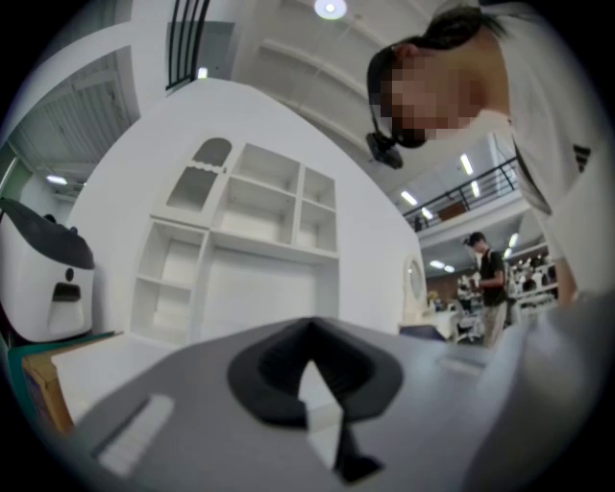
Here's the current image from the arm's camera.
<question>Which object, point 288,237 or point 411,320, has more distance to the camera?</question>
<answer>point 411,320</answer>
<question>Which of point 309,265 and point 347,237 is the camera farther from?</question>
<answer>point 347,237</answer>
<question>Need to know if point 182,241 is further from the camera than point 310,139.</question>
<answer>no</answer>
